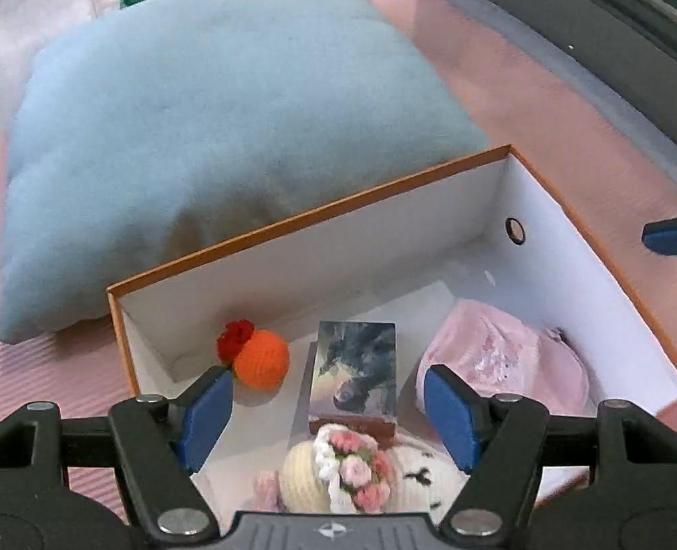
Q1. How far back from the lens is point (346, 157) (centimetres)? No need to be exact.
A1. 33 cm.

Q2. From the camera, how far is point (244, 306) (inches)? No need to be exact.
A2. 13 in.

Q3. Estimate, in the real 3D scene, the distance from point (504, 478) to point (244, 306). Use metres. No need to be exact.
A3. 0.27 m.

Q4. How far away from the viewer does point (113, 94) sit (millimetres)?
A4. 362 mm.

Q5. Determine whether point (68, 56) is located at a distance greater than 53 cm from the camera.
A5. No.

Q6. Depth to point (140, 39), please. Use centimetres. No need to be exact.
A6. 40 cm.

